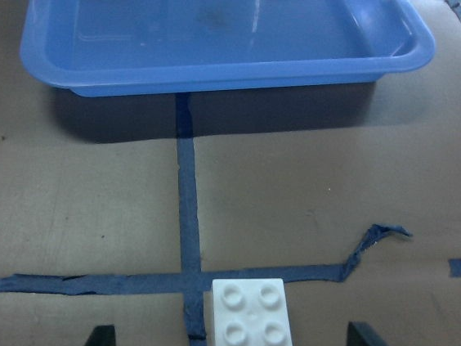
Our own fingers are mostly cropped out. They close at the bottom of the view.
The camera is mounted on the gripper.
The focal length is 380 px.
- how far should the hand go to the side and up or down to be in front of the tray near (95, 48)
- 3.5 inches left; 6.1 inches up
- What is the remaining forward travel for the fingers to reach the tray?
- 5.2 inches
